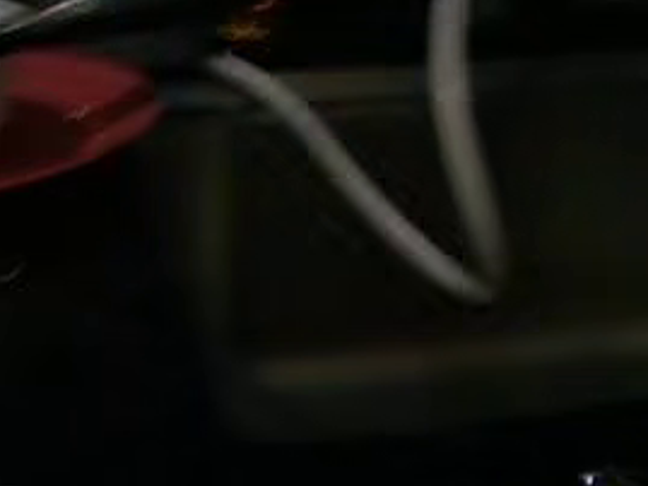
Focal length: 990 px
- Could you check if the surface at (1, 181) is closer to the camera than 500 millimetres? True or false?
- true
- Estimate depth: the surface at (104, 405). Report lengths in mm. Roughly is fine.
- approx. 226 millimetres
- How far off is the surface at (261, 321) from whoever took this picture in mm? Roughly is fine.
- approx. 625 millimetres
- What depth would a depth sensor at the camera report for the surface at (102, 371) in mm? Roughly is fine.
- approx. 241 millimetres
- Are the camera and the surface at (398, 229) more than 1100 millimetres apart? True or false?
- false
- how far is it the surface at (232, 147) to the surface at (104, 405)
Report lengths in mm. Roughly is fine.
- approx. 365 millimetres
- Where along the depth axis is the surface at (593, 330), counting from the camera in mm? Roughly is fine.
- approx. 693 millimetres
